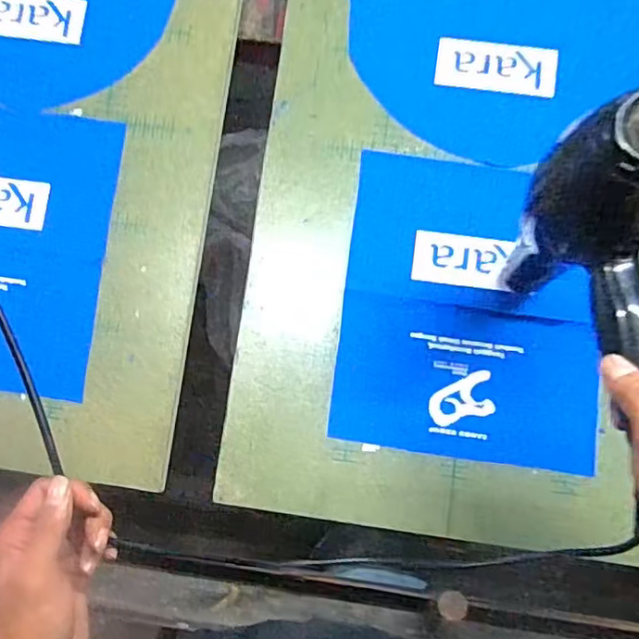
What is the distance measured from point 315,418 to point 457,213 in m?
0.256

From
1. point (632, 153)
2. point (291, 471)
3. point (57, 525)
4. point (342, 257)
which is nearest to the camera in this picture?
point (57, 525)

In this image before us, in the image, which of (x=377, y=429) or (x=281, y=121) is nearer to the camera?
(x=377, y=429)

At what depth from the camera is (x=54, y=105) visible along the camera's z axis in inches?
24.92

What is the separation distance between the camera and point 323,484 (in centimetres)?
54.7

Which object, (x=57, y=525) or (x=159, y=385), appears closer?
(x=57, y=525)

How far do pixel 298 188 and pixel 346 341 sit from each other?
0.168 metres

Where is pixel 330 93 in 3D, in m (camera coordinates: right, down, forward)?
(0.005, -0.229, 0.656)

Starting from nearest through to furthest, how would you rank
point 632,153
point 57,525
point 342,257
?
point 57,525 → point 632,153 → point 342,257

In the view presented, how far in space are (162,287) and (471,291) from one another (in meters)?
0.310

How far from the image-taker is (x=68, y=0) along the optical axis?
2.172ft

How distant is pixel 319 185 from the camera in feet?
2.069

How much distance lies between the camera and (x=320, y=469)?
1.804 ft

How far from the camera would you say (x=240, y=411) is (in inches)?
21.86

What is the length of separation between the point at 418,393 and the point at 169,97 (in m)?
0.403

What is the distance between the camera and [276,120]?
2.097 feet

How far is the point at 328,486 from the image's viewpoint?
0.548 meters

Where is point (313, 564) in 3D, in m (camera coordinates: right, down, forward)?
(-0.006, 0.230, 0.520)

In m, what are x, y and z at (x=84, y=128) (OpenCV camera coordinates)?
(-0.254, -0.201, 0.627)

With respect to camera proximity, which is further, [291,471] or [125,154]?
[125,154]

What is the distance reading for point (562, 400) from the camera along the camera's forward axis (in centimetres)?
59.2

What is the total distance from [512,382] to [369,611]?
0.853 feet

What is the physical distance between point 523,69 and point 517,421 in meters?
0.366
